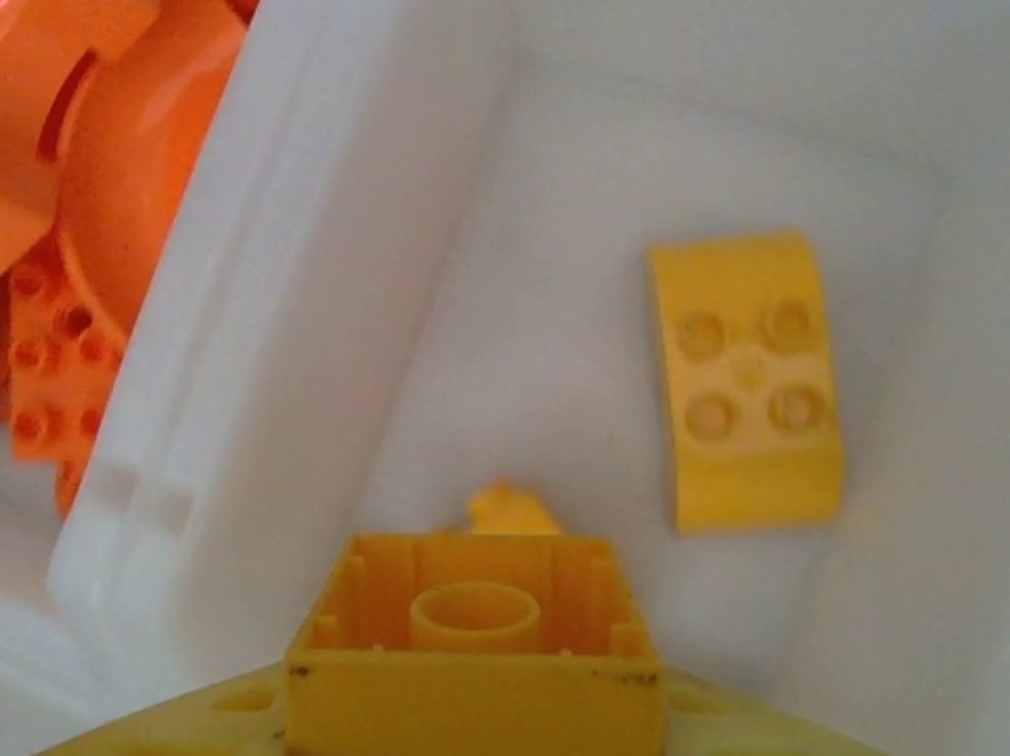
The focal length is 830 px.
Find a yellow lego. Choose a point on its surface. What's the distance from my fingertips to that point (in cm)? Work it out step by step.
Where the fingertips would meet: at (473, 704), depth ≈ 9.4 cm
Yellow lego: at (751, 398), depth ≈ 15.9 cm
Ahead = object depth - fingertip depth = 15.9 - 9.4 = 6.5 cm
Right of the fingertips ≈ 5.5 cm
Down from the fingertips ≈ -3.6 cm
Total distance = √(ahead² + right² + down²) = √(6.5² + 5.5² + (-3.6)²) = 9.2 cm
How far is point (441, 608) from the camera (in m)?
0.089
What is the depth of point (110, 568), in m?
0.116
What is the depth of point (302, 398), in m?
0.131
